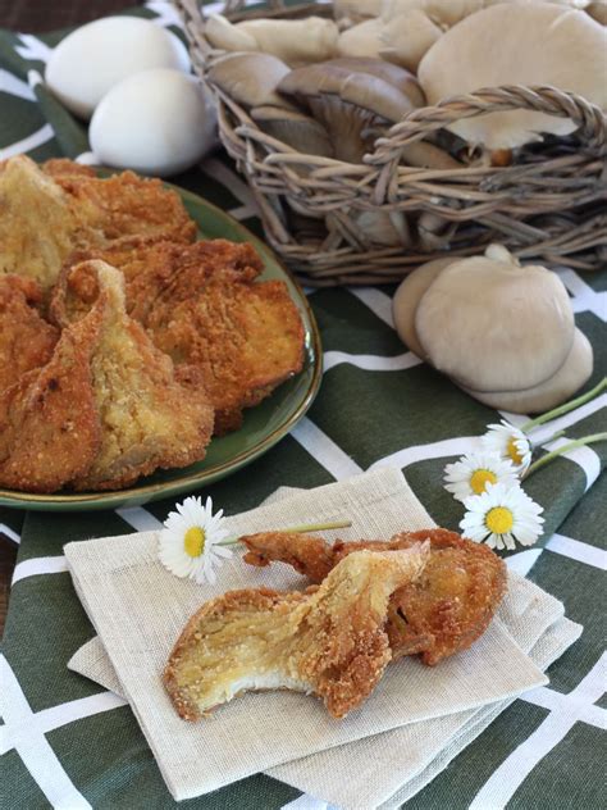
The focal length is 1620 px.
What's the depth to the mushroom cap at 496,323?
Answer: Roughly 56.6 cm
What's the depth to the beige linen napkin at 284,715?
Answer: Roughly 46.1 cm
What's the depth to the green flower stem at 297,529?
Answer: Roughly 50.9 cm
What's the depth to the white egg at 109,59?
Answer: Roughly 70.7 cm
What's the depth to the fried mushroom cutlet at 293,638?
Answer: Roughly 46.1 cm
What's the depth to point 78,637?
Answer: Roughly 49.2 cm
